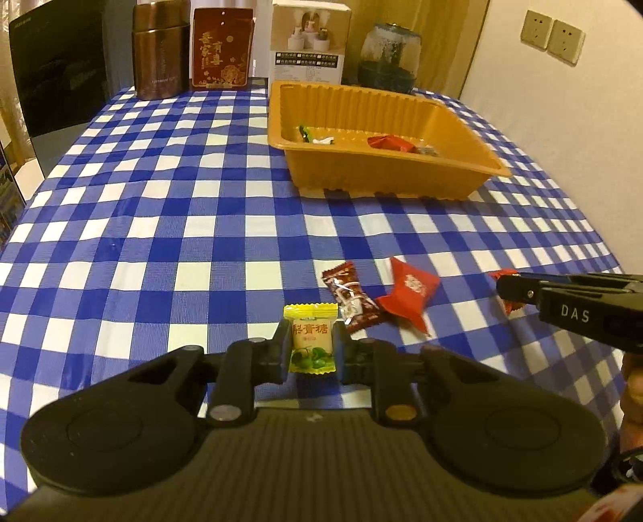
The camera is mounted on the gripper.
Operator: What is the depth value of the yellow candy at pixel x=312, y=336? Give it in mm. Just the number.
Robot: 146
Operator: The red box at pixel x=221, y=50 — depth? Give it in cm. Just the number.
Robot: 42.7
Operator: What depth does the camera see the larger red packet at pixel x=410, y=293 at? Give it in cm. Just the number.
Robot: 20.2
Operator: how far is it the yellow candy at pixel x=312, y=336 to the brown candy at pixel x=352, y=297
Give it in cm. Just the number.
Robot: 6.9
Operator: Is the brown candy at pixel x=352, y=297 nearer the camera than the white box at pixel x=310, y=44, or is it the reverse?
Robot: brown candy
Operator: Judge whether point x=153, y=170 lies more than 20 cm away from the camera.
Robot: yes
